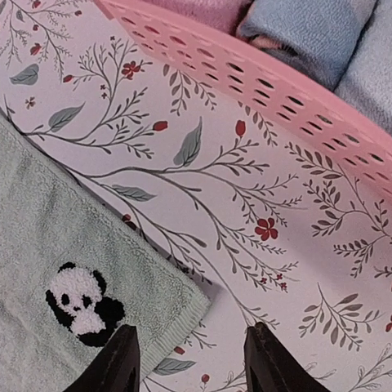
Operator: depth of the panda at (85,304)
(Unit: cm) Roughly is fine.
Robot: ~18 centimetres
Operator: depth of the surface at (44,209)
(Unit: cm) Roughly is fine.
Robot: ~18 centimetres
Operator: depth of the surface at (301,221)
(Unit: cm) Roughly is fine.
Robot: ~16 centimetres
Operator: depth of the surface at (226,36)
(Unit: cm) Roughly is fine.
Robot: ~8 centimetres
Operator: depth of the surface at (105,87)
(Unit: cm) Roughly is fine.
Robot: ~18 centimetres
Operator: depth of the surface at (299,148)
(Unit: cm) Roughly is fine.
Robot: ~16 centimetres
Operator: Please give distance of the panda at (85,304) from the surface at (226,36). (Unit: cm) Roughly is fine.
Robot: ~19 centimetres
Operator: Q: distance between the surface at (345,315) and the surface at (105,87), in cm? Roughly is fine.
Robot: ~23 centimetres
